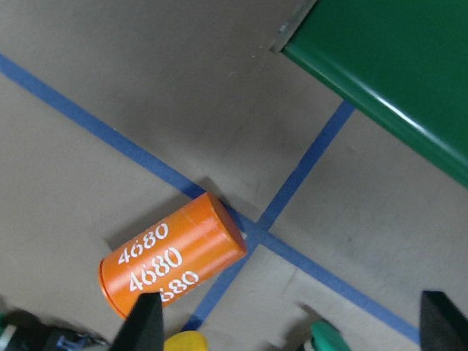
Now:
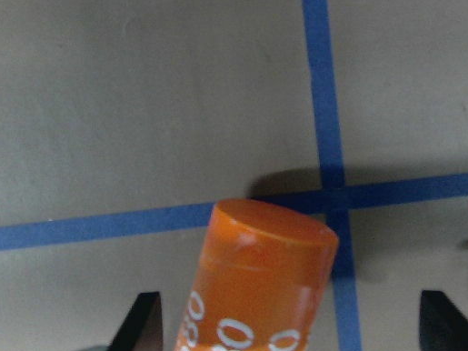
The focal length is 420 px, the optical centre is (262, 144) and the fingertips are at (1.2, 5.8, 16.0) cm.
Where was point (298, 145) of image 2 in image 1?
[261, 194]
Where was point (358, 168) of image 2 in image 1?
[280, 228]
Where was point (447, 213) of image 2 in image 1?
[302, 281]
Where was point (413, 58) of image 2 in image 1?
[345, 198]
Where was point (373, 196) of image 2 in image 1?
[276, 246]
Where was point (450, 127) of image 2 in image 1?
[336, 243]
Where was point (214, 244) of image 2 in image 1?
[192, 209]
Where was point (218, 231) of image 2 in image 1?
[200, 206]
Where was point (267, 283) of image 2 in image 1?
[204, 246]
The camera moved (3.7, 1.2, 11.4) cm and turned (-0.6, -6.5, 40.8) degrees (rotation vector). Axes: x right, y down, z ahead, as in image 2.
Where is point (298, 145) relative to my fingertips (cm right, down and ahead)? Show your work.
Match in image 1: (261, 194)
Lens distortion: small
With the camera's turn undone = (261, 194) rotated by (0.6, 6.5, -40.8) degrees = (337, 162)
Shift in x = 337 - 298 = 39 px
Pixels from centre = 337 - 262 = 75 px
Depth = (focal length × move right - pixels from centre × move ahead) / shift = (420 × 3.7 - 75 × 11.4) / 39 = (1554 - 855) / 39 = 699 / 39 = 17.9 cm
Right of the camera = (x - centre x) × depth / focal length = (298 - 262) × 17.9 / 420 = 1.5 cm
Down from the camera = (y - centre y) × depth / focal length = (145 - 144) × 17.9 / 420 = 0.0 cm
From the fingertips = (right, down, depth) - fingertips = (1.5, 0.0, 17.9) - (1.2, 5.8, 16.0) = (0.3, -5.8, 1.9) cm
Between the fingers? no
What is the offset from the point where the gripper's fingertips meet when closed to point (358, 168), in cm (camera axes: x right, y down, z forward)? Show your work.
Match in image 1: (280, 228)
Lens distortion: small
With the camera's turn undone = (280, 228) rotated by (0.6, 6.5, -40.8) degrees = (374, 176)
Shift in x = 374 - 358 = 16 px
Pixels from centre = 374 - 262 = 112 px
Depth = (focal length × move right - pixels from centre × move ahead) / shift = (420 × 3.7 - 112 × 11.4) / 16 = (1554 - 1276.8) / 16 = 277.2 / 16 = 17.3 cm
Right of the camera = (x - centre x) × depth / focal length = (358 - 262) × 17.3 / 420 = 4.0 cm
Down from the camera = (y - centre y) × depth / focal length = (168 - 144) × 17.3 / 420 = 1.0 cm
From the fingertips = (right, down, depth) - fingertips = (4.0, 1.0, 17.3) - (1.2, 5.8, 16.0) = (2.8, -4.8, 1.3) cm
Between the fingers? no
